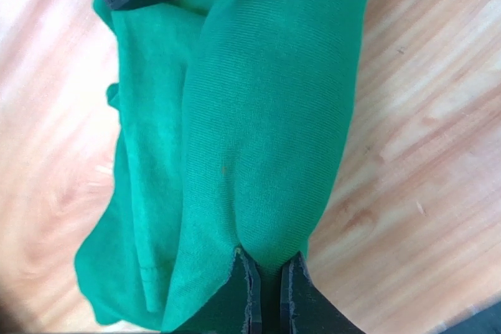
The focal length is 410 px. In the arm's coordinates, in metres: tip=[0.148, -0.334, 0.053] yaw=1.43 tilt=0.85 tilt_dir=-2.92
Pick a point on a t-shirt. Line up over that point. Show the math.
T-shirt: pixel (246, 123)
Going straight down, the gripper lands at: (310, 242)
Gap right in the image ≈ 0.000 m
Gap up in the image ≈ 0.048 m
Image right, in the arm's axes = (cos(yaw), sin(yaw)) = (cos(1.43), sin(1.43)) = (0.140, 0.990)
Image up, in the arm's axes = (-sin(yaw), cos(yaw)) = (-0.990, 0.140)
Move = gap right × image right + gap up × image up = 0.000 × (0.140, 0.990) + 0.048 × (-0.990, 0.140) = (-0.048, 0.007) m
New position = tip + move = (0.148, -0.334) + (-0.048, 0.007) = (0.100, -0.327) m
Length of the move = √((-0.048)² + 0.007²) = 0.049 m
Lined up already (within 0.02 m)? 0.049 ≥ 0.02, so no
